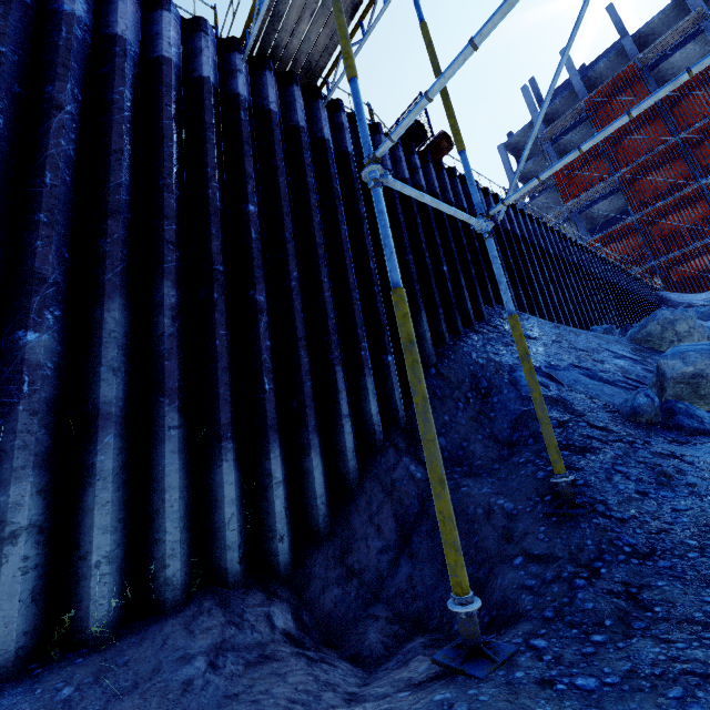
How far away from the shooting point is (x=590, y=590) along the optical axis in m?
2.07

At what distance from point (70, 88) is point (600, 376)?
24.8ft

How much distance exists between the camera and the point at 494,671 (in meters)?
1.67

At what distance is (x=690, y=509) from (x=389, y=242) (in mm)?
2858

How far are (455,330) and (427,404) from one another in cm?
486

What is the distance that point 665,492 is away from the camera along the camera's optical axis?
2797 mm

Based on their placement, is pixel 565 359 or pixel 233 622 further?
pixel 565 359

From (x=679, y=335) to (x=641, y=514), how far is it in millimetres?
6383

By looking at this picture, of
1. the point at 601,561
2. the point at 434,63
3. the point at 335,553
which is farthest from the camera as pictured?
the point at 434,63

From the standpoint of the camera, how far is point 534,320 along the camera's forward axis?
7.68 meters

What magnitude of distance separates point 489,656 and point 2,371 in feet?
12.7

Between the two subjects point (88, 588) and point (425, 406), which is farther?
point (88, 588)

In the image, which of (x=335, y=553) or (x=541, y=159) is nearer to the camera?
(x=335, y=553)

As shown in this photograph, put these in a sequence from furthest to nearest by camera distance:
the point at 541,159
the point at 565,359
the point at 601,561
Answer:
the point at 541,159, the point at 565,359, the point at 601,561

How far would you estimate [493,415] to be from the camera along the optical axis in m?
4.88

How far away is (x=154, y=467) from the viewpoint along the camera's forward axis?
318 cm

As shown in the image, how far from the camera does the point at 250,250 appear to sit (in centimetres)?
449

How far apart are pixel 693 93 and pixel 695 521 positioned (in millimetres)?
39528

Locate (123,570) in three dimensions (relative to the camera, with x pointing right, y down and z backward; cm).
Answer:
(-186, 174, -286)

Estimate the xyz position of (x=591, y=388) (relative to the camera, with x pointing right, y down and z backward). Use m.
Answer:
(3.27, 0.47, -4.89)

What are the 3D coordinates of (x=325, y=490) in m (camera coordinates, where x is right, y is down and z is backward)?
(-0.34, 1.56, -4.06)

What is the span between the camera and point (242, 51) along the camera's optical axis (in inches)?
217

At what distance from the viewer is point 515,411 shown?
187 inches
